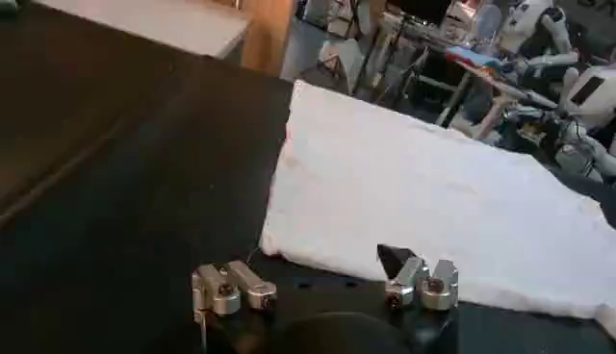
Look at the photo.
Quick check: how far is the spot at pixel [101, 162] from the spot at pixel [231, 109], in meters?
That's roughly 0.207 m.
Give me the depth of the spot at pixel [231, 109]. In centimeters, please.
46.7 cm or so.
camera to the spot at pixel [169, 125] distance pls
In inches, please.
Somewhere near 15.0 in.
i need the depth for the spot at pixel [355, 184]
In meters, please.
Looks like 0.412 m.
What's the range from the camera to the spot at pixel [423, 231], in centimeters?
The spot at pixel [423, 231] sits about 38.0 cm away.
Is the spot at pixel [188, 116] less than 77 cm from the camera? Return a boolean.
True
